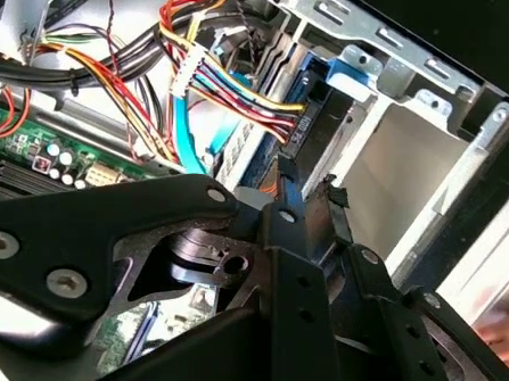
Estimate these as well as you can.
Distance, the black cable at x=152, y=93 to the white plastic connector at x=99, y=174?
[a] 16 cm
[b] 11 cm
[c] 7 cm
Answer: c
